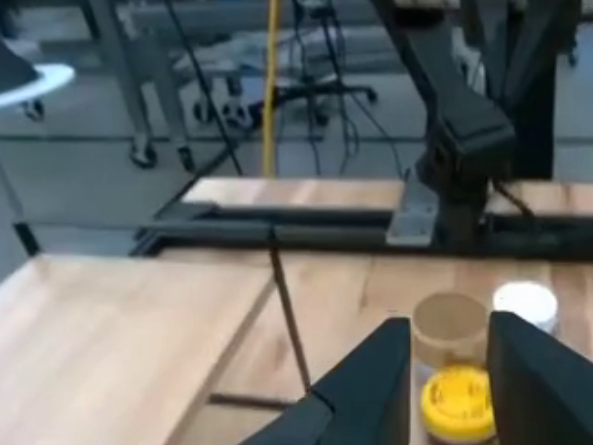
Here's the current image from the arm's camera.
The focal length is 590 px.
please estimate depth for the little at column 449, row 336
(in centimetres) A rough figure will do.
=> 38 cm
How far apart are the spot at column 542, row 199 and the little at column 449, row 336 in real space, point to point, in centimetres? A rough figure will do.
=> 40 cm
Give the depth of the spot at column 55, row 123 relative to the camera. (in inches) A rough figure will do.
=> 141 in
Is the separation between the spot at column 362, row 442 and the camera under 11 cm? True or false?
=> True
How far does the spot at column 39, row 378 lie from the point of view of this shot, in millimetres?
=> 362 mm
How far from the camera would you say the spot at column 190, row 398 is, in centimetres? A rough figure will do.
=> 32 cm
